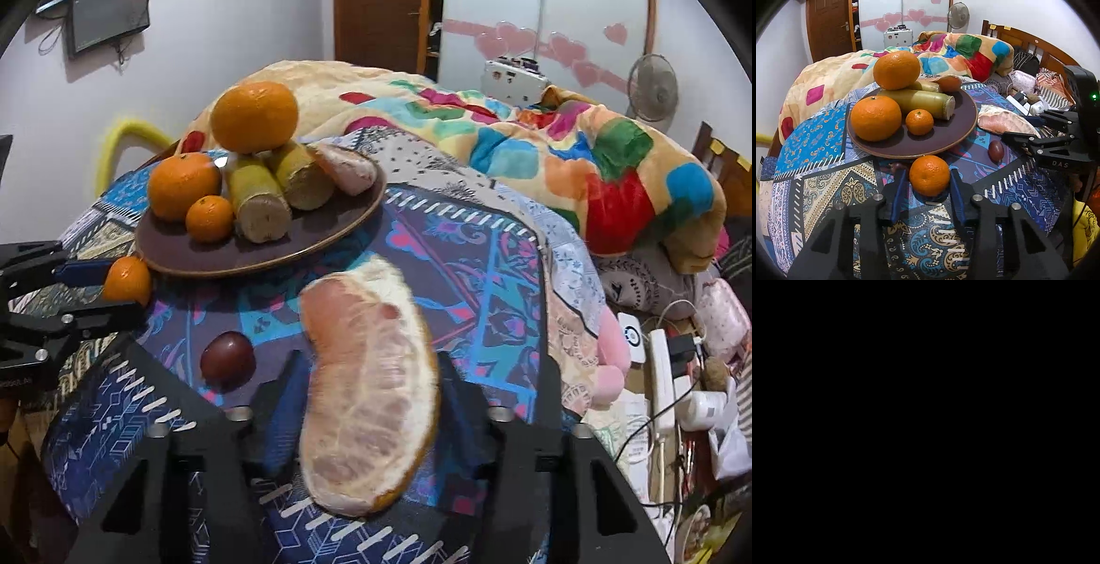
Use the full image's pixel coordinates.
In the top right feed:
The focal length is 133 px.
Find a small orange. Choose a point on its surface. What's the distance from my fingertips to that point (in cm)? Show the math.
Where the fingertips would meet: at (928, 173), depth: about 13.1 cm
Small orange: at (929, 175), depth: about 10.2 cm
Forward = object depth - fingertip depth = 10.2 - 13.1 = -2.9 cm
Right of the fingertips: about 0.1 cm
Down from the fingertips: about -0.6 cm
Total distance = sqrt(forward^2 + right^2 + down^2) = sqrt((-2.9)^2 + 0.1^2 + (-0.6)^2) = 3.0 cm
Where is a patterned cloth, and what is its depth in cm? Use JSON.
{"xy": [820, 189], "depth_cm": 11.3}
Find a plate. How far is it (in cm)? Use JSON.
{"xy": [958, 129], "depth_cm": 16.3}
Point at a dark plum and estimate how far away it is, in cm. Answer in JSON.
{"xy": [995, 150], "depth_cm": 14.0}
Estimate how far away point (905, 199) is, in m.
0.12
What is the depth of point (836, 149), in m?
0.16
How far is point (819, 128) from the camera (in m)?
0.18
